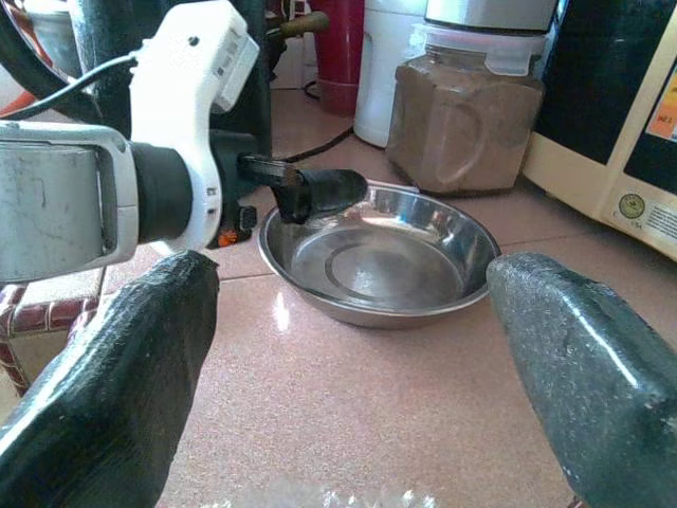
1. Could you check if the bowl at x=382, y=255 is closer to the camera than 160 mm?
no
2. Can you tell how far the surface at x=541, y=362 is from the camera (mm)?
78 mm
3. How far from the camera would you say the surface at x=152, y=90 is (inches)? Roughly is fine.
8 in
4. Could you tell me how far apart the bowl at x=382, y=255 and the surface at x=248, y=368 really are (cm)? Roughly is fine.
14 cm
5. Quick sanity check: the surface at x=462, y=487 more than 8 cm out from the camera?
yes
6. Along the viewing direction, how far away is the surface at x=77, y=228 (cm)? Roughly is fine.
15 cm
